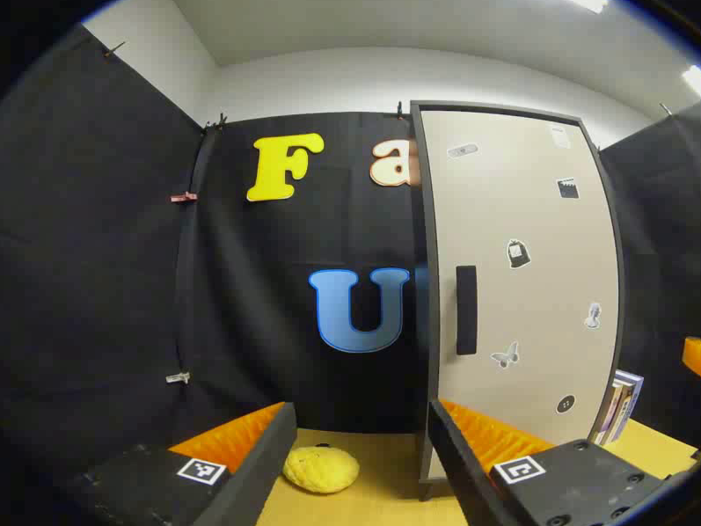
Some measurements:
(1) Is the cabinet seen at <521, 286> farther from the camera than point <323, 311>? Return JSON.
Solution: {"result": false}
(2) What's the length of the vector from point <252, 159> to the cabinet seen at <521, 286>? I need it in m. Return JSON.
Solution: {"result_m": 1.028}
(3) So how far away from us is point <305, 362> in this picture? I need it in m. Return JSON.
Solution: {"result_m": 0.889}
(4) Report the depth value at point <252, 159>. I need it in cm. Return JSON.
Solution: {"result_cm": 99.5}
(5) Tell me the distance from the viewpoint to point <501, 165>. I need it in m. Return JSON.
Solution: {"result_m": 0.412}
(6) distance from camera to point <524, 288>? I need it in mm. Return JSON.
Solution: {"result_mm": 379}
